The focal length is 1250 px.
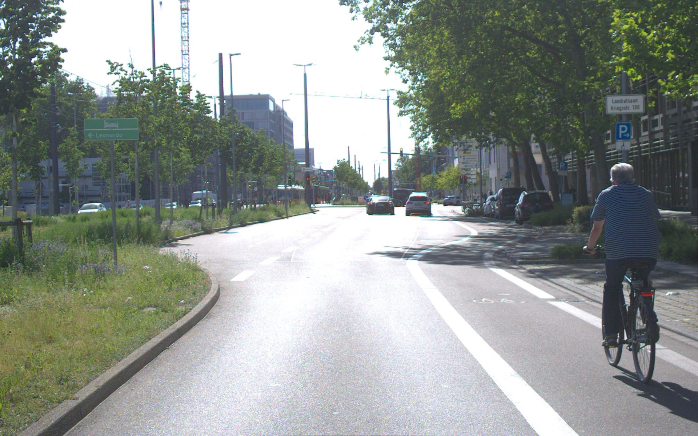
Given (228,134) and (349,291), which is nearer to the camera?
(349,291)

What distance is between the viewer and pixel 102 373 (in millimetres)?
10208

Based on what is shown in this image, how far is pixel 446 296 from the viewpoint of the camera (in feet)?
64.2

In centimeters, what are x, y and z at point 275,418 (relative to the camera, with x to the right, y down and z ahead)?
(-50, 142, 866)

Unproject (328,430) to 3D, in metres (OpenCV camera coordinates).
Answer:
(-0.12, 1.40, 8.11)

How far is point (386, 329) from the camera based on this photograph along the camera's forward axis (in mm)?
14663

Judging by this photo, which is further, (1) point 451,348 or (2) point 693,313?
(2) point 693,313

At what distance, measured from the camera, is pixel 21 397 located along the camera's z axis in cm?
886

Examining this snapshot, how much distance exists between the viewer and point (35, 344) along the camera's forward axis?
463 inches

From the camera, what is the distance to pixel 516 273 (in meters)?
25.1

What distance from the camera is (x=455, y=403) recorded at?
927cm

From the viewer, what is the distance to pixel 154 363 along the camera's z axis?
11.2 meters

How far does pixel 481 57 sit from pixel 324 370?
4398 cm

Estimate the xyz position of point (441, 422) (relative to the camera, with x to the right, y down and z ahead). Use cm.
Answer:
(65, 143, 857)

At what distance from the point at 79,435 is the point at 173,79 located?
3261cm

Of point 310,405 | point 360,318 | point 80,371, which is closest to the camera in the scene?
point 310,405

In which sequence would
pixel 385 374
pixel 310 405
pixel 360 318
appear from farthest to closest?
pixel 360 318, pixel 385 374, pixel 310 405

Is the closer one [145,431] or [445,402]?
[145,431]

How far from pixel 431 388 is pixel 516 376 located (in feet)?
3.37

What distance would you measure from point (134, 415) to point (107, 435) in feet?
2.21

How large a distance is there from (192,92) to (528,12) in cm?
1608

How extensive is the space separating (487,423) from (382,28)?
40313mm

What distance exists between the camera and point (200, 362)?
11.5 metres
